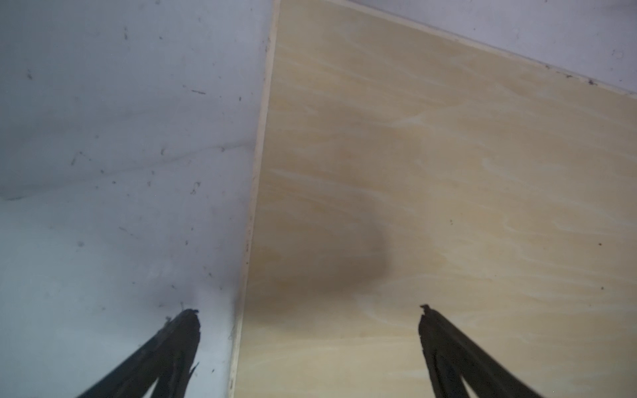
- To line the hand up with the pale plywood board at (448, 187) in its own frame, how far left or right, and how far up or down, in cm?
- In the gripper's frame, pointing the fingers straight at the pale plywood board at (448, 187) calls for a shift of 7.4 centimeters to the right and 3.7 centimeters up.
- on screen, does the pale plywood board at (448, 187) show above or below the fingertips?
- In the photo, the pale plywood board at (448, 187) is above the fingertips.
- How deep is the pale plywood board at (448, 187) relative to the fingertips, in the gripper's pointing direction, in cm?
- Depth-wise, along the approach, the pale plywood board at (448, 187) lies in front of the fingers by 5.0 centimeters.
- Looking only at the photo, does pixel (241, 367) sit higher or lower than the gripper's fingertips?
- In the photo, pixel (241, 367) appears lower than the gripper's fingertips.
